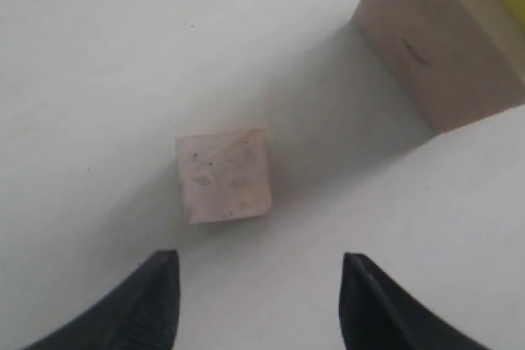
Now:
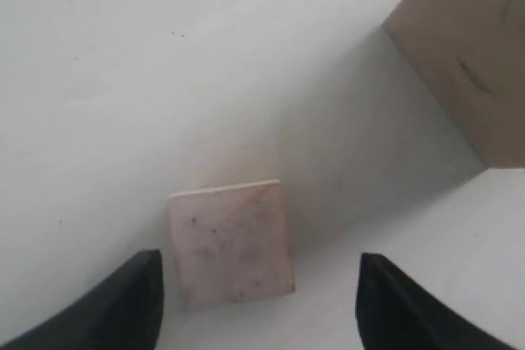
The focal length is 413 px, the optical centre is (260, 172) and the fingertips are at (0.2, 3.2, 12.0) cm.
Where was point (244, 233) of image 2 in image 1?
[234, 166]
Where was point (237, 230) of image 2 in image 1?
[229, 163]
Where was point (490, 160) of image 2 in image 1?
[436, 125]
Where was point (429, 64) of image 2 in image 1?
[385, 49]
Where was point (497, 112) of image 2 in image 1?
[434, 80]
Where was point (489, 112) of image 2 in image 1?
[428, 81]
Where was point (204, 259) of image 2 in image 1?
[203, 186]
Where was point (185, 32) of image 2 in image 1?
[193, 23]
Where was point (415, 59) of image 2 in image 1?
[376, 46]
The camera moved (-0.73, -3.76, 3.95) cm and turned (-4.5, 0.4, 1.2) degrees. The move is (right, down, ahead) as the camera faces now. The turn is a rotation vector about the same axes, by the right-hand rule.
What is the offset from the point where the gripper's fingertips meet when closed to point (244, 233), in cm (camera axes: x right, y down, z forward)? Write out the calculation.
Match in image 1: (234, 166)
Lens distortion: small
With the camera's turn undone = (234, 166) rotated by (4.5, -0.4, -1.2) degrees = (231, 134)
Shift in y = 134 - 233 = -99 px
Pixels from centre = 134 - 172 = -38 px
Depth = (focal length * move down - pixels from centre * move ahead) / shift = (413 * (-3.76) - (-38) * 3.95) / (-99) = (-1552.88 - (-150.1)) / (-99) = -1402.78 / (-99) = 14.2 cm
Right of the camera = (x - centre x) * depth / focal length = (244 - 260) * 14.2 / 413 = -0.6 cm
Down from the camera = (y - centre y) * depth / focal length = (233 - 172) * 14.2 / 413 = 2.1 cm
From the fingertips = (right, down, depth) - fingertips = (-0.6, 2.1, 14.2) - (0.2, 3.2, 12.0) = (-0.8, -1.1, 2.2) cm
Would closing now pinch that exact spot? no
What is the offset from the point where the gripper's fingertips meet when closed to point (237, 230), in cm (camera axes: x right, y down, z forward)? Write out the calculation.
Match in image 1: (229, 163)
Lens distortion: small
With the camera's turn undone = (229, 163) rotated by (4.5, -0.4, -1.2) degrees = (225, 131)
Shift in y = 131 - 230 = -99 px
Pixels from centre = 131 - 172 = -41 px
Depth = (focal length * move down - pixels from centre * move ahead) / shift = (413 * (-3.76) - (-41) * 3.95) / (-99) = (-1552.88 - (-161.95)) / (-99) = -1390.93 / (-99) = 14.0 cm
Right of the camera = (x - centre x) * depth / focal length = (237 - 260) * 14.0 / 413 = -0.8 cm
Down from the camera = (y - centre y) * depth / focal length = (230 - 172) * 14.0 / 413 = 2.0 cm
From the fingertips = (right, down, depth) - fingertips = (-0.8, 2.0, 14.0) - (0.2, 3.2, 12.0) = (-1.0, -1.2, 2.0) cm
Would closing now pinch that exact spot? no
